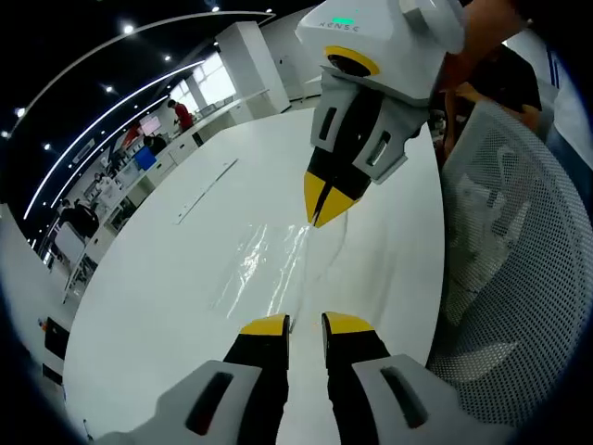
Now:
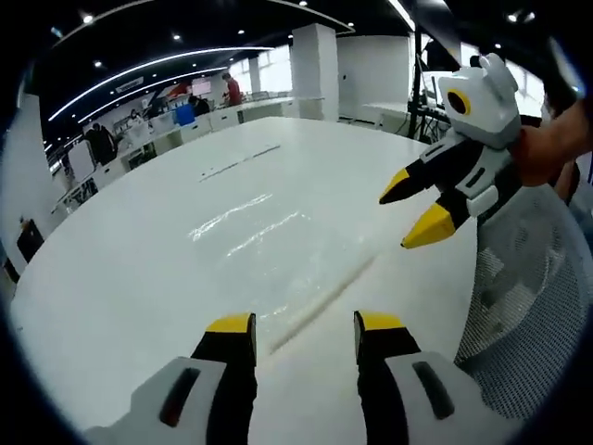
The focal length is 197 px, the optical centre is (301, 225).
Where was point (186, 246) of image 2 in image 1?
[190, 282]
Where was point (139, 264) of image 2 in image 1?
[159, 313]
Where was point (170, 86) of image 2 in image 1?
[122, 135]
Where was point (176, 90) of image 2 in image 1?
[128, 136]
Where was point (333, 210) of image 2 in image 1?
[296, 205]
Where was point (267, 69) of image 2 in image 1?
[205, 82]
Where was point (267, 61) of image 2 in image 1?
[202, 75]
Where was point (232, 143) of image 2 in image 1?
[195, 172]
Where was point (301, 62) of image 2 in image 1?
[235, 63]
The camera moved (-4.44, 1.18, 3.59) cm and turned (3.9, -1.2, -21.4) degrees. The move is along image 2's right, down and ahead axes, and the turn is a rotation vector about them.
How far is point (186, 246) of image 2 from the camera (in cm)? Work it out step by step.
Match in image 1: (190, 282)
Lens distortion: too large to triangulate
Estimated depth ≈ 26.8 cm
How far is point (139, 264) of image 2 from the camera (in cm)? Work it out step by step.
Match in image 1: (159, 313)
Lens distortion: too large to triangulate
Estimated depth ≈ 23.7 cm
